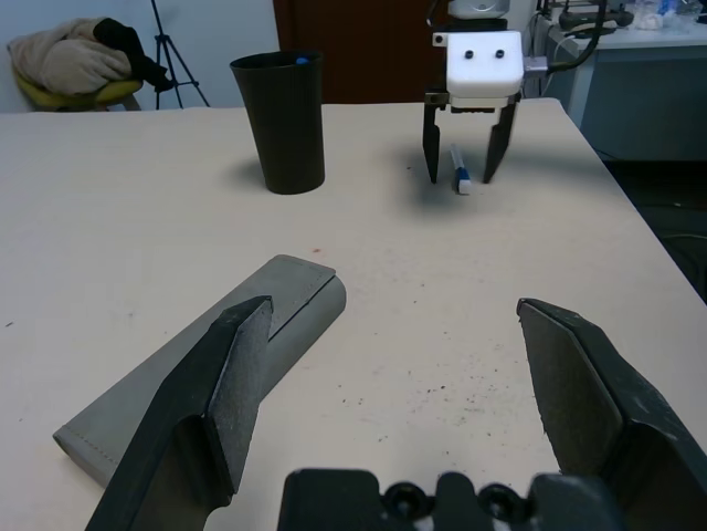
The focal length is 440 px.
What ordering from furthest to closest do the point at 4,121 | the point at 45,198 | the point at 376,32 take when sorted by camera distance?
the point at 376,32, the point at 4,121, the point at 45,198

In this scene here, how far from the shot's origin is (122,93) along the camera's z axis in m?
1.495

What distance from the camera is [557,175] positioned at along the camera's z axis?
0.401 m

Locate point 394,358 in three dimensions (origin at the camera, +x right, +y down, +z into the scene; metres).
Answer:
(0.022, 0.050, 0.233)

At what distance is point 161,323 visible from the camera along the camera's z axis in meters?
0.273

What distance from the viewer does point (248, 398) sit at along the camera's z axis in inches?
3.81

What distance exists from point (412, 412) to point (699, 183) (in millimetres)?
2256

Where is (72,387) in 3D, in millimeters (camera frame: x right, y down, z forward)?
(-154, 67, 235)

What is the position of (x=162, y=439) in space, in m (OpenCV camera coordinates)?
(-0.031, 0.028, 0.069)

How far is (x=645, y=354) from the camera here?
22.0 cm

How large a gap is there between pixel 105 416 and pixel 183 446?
0.465 ft

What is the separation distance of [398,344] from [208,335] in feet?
0.526

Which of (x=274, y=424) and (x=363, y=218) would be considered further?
(x=363, y=218)

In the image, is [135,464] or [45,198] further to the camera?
[45,198]

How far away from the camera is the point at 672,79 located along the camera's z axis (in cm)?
175.2

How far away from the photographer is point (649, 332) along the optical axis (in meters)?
0.232

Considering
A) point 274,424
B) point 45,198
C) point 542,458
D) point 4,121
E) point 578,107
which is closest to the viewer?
point 542,458

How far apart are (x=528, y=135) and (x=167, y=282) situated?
1.343 ft

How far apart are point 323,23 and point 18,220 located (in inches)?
60.23

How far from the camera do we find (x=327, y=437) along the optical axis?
0.646 ft

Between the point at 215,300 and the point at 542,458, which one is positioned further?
the point at 215,300

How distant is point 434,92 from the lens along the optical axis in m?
0.315

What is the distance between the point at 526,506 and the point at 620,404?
0.029 m
